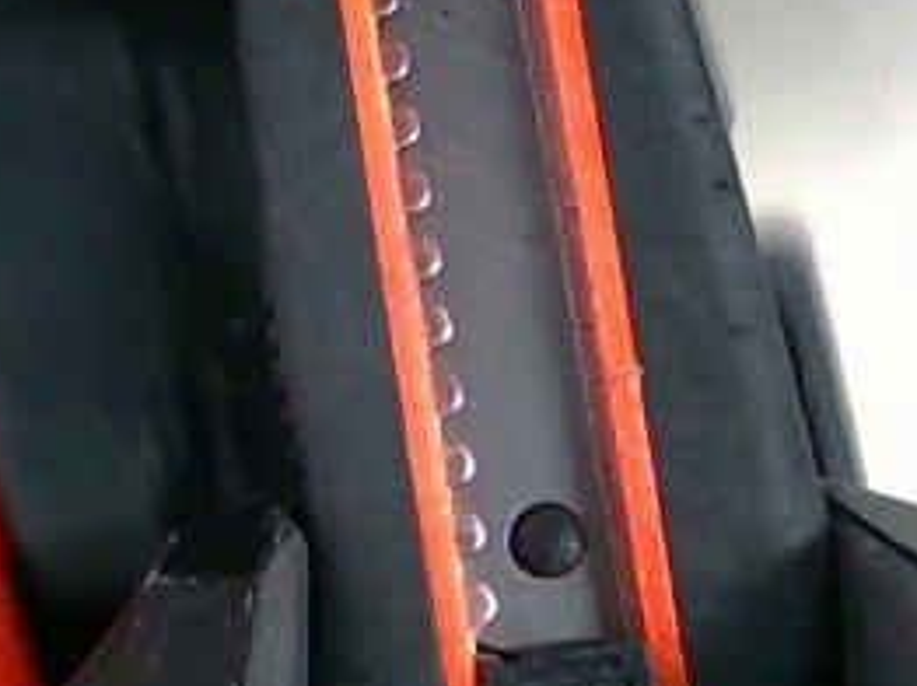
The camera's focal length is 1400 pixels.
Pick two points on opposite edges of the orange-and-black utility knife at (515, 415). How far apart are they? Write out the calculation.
Actual size: about 3.5 cm
Edges: (293, 430), (793, 398)
Apparent size = sqrt((793 - 293)^2 + (430 - 398)^2) = 501 px
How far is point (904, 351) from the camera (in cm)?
15.6
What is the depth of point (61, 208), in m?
0.117
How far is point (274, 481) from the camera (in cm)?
11.1
